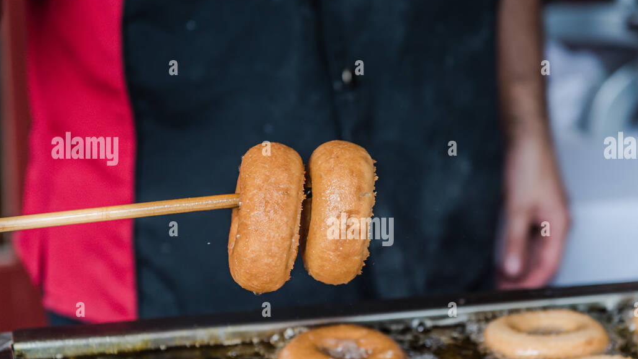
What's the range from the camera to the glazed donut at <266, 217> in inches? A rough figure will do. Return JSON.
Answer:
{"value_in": 28}
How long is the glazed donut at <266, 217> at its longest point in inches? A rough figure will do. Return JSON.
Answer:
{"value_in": 3}
